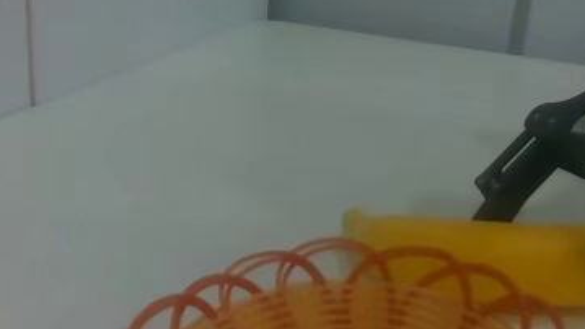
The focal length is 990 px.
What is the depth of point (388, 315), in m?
0.373
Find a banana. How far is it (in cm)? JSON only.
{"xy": [548, 259], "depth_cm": 43.1}
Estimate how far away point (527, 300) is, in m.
0.430
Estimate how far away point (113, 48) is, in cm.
74.6
